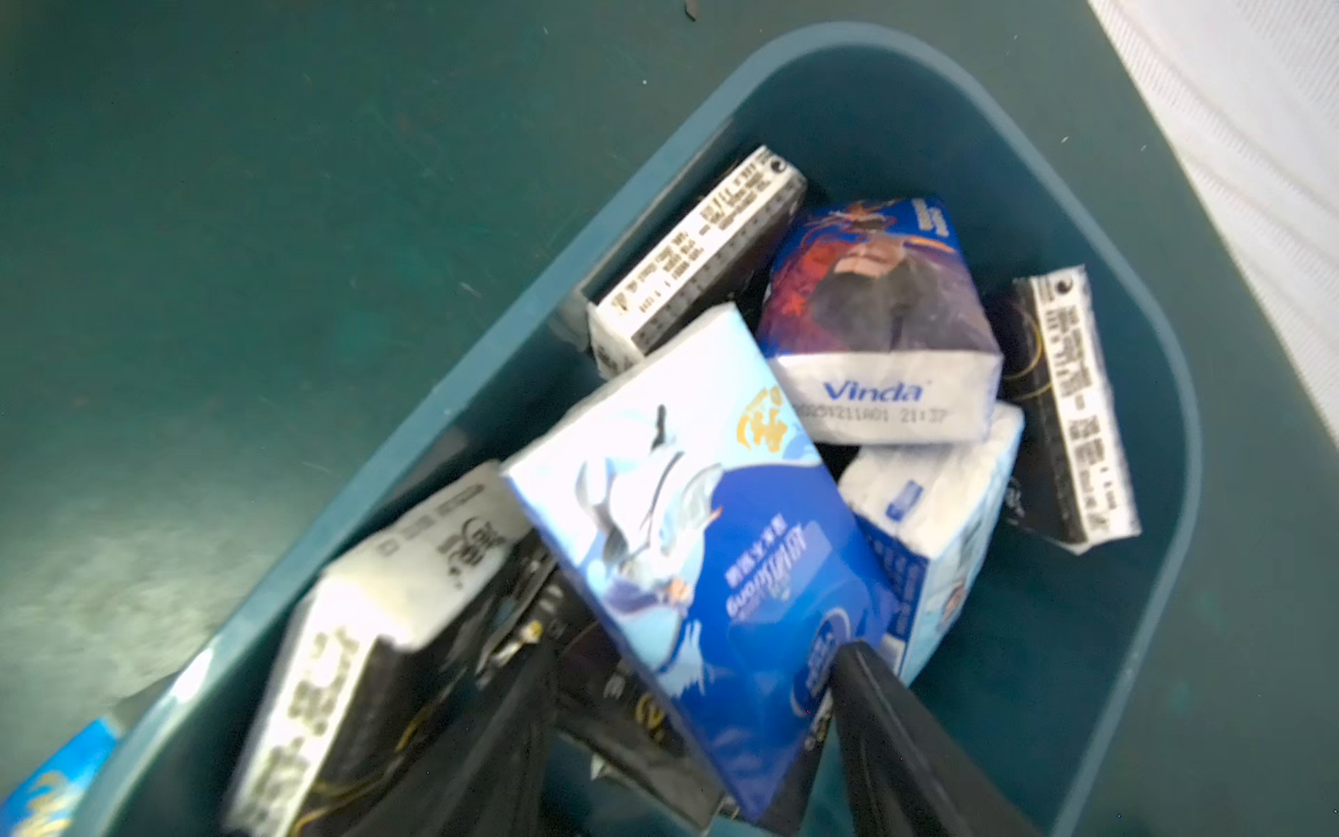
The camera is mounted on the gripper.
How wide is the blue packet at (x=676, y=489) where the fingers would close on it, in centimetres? 5.3
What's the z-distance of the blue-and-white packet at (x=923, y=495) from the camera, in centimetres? 10.4
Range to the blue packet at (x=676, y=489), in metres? 0.083
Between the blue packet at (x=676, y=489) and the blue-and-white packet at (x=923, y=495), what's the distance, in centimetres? 5.9
